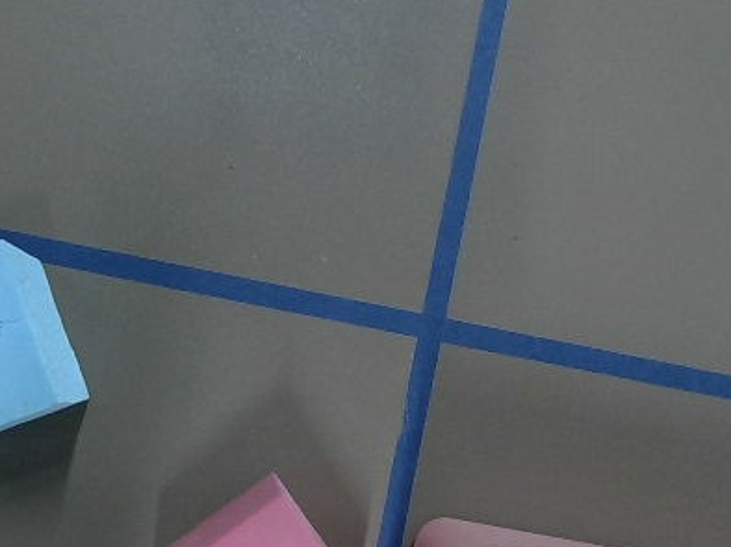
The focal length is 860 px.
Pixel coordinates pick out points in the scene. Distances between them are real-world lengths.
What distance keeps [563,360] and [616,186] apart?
7.7cm

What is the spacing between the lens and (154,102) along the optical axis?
13.66 inches

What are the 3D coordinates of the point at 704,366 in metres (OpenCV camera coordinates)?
(0.142, 0.040, 0.374)

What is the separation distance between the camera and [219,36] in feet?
1.159

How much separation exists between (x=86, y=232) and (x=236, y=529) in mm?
137

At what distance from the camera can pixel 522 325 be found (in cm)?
36.3

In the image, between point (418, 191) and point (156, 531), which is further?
point (418, 191)

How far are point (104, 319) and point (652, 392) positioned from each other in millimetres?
229

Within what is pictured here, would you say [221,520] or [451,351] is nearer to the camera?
[221,520]

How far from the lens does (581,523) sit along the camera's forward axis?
0.360 meters

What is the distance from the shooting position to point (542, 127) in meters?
0.371

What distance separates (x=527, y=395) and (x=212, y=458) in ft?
0.436

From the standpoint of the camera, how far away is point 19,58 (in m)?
0.340

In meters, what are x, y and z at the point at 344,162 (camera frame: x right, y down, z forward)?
(-0.009, -0.046, 0.357)

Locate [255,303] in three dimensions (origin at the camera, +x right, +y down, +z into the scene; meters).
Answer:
(-0.045, 0.012, 0.347)

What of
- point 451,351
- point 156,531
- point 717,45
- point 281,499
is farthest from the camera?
point 717,45

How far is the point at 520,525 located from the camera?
0.357 metres

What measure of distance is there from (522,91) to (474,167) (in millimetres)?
38

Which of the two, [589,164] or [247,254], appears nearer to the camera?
[247,254]

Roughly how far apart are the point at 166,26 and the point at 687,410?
269 mm

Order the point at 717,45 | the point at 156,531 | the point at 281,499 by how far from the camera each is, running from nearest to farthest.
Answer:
the point at 281,499 < the point at 156,531 < the point at 717,45

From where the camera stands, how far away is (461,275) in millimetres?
361

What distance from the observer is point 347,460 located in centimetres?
34.7
